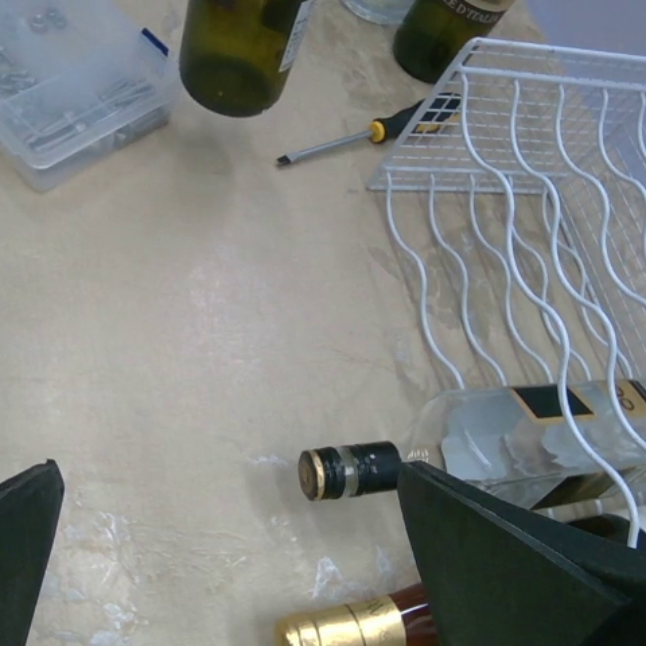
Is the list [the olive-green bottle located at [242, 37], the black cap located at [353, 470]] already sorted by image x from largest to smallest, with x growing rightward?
no

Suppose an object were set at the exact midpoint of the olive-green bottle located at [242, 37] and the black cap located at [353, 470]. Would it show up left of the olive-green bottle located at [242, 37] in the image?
no

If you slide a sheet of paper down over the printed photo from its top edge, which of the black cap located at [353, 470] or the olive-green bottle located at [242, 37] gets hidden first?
the olive-green bottle

